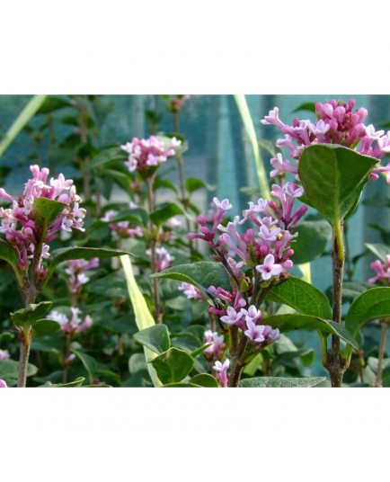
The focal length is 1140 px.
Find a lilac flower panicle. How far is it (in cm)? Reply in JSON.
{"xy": [148, 153], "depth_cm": 103.9}
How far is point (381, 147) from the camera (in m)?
0.63
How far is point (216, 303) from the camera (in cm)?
63.0
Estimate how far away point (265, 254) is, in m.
0.62
